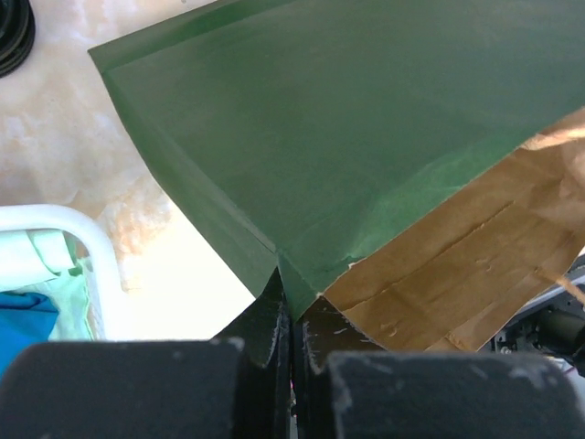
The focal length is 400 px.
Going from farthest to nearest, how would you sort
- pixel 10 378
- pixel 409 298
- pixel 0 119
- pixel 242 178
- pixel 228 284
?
pixel 228 284, pixel 0 119, pixel 409 298, pixel 242 178, pixel 10 378

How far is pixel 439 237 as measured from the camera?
0.723 ft

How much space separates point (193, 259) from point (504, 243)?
264 millimetres

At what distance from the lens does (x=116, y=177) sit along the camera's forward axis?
0.339 m

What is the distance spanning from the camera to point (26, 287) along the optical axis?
295 mm

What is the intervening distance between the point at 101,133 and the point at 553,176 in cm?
32.8

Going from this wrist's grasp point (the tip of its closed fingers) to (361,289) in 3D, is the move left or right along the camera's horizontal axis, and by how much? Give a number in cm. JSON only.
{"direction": "right", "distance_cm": 3.6}

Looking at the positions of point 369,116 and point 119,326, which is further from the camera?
point 119,326

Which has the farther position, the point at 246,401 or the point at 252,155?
the point at 252,155

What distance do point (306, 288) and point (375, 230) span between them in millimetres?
25

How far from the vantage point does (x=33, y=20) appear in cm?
28.2

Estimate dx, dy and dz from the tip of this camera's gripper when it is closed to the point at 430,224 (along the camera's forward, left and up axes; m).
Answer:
(0.069, -0.076, 0.017)

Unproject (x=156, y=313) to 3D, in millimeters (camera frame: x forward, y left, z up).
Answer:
(370, 127, -88)

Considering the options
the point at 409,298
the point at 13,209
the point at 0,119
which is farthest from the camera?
the point at 0,119

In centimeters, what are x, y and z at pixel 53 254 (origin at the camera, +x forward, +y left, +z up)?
(24.0, 14.6, -2.2)

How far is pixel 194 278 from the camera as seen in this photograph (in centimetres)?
37.9

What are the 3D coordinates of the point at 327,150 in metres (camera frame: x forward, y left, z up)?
(0.133, -0.012, 0.023)

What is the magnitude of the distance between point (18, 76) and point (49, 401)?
0.357 meters

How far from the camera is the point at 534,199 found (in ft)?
0.717

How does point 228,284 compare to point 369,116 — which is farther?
point 228,284

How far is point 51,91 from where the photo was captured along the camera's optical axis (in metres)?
0.312

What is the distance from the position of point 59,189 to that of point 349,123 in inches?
11.07

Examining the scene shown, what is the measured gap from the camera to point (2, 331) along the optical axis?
0.267 metres

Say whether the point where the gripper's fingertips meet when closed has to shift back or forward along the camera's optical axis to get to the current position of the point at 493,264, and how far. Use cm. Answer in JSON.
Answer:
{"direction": "forward", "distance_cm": 7.0}

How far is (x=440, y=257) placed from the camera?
218mm

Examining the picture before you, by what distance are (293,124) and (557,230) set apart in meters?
0.176

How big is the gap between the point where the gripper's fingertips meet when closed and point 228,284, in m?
0.255
